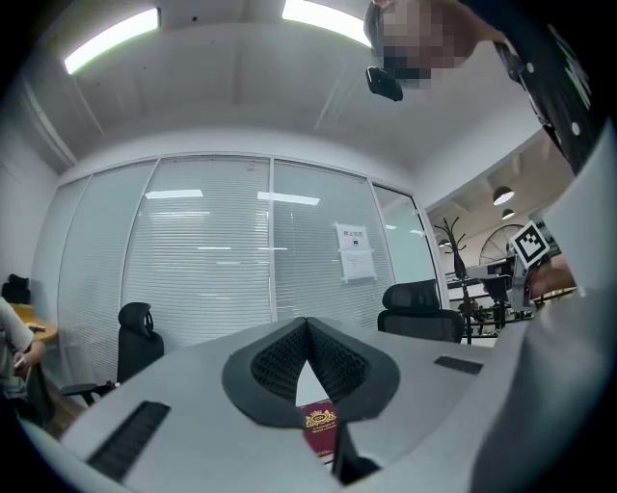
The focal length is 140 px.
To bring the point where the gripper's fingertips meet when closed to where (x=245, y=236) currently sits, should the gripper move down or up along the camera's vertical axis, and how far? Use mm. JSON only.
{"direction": "up", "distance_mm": 118}

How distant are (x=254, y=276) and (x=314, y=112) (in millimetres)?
1953

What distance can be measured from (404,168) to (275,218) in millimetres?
2481

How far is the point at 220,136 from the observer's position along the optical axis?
1.113 m

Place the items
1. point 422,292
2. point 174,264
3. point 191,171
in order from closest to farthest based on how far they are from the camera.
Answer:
point 422,292
point 174,264
point 191,171

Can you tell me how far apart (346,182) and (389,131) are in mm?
1351

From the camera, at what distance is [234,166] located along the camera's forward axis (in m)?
1.069

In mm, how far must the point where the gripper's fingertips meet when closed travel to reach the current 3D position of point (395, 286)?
841

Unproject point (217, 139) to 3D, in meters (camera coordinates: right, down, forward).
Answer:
(-0.868, -1.047, 1.091)

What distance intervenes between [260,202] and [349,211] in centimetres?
77.5

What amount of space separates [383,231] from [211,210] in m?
1.500

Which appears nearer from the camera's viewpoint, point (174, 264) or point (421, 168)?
point (174, 264)

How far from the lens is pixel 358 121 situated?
60.42 inches

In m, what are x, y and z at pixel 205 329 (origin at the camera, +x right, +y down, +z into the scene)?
(-0.578, 0.482, 0.667)

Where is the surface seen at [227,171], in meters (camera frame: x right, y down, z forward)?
(-0.651, -0.611, 1.028)

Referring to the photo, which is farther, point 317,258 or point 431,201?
point 431,201

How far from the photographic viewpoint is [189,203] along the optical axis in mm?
854

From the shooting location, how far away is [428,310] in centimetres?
53.1

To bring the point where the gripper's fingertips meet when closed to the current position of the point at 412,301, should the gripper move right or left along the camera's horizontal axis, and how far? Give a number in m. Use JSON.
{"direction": "right", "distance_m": 0.534}

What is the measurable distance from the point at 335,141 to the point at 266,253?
171.4 cm

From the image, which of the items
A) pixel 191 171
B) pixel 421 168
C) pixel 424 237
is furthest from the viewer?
pixel 421 168

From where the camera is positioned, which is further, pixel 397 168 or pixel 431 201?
pixel 397 168

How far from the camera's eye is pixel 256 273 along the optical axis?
0.867 meters

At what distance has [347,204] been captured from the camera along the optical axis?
130.3cm

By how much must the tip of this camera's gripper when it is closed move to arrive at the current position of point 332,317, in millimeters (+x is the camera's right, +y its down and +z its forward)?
(166, 432, 811)

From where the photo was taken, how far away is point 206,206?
892mm

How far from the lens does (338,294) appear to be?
0.991m
